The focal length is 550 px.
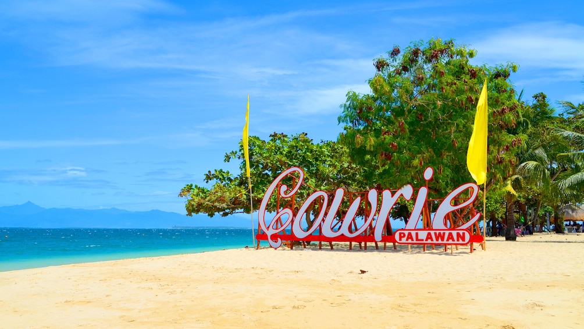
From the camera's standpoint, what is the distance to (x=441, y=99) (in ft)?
77.0

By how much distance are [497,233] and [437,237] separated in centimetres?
2974

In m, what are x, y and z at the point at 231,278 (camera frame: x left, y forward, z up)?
(1.54, 13.80, -2.88)

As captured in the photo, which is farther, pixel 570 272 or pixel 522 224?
pixel 522 224

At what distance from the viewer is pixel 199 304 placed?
989 cm

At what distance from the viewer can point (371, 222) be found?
71.5 ft

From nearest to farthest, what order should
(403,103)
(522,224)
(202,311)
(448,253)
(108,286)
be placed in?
(202,311)
(108,286)
(448,253)
(403,103)
(522,224)

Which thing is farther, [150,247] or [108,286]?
[150,247]

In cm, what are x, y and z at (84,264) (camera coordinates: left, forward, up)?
(751, 1980, -362)

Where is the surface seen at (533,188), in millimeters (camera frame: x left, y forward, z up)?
(-16334, 36938, -1651)

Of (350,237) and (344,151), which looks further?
(344,151)

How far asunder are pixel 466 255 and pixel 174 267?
9979 mm

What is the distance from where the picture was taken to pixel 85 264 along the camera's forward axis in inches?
779

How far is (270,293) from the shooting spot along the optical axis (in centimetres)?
1109

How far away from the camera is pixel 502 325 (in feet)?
26.3

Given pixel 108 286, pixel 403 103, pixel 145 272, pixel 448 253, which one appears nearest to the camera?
pixel 108 286

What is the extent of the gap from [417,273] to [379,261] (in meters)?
3.15

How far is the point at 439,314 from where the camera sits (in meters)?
8.83

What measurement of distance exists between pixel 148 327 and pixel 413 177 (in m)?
18.3

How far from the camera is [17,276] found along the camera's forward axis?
15.7 m

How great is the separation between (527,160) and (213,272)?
20828 millimetres

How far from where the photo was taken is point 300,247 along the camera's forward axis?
971 inches

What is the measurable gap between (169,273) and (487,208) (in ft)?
99.2
